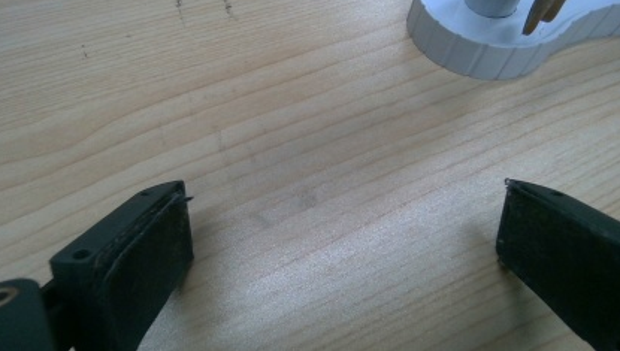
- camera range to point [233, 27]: 5 inches
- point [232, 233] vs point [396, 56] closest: point [232, 233]
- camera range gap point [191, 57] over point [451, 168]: 1 inch
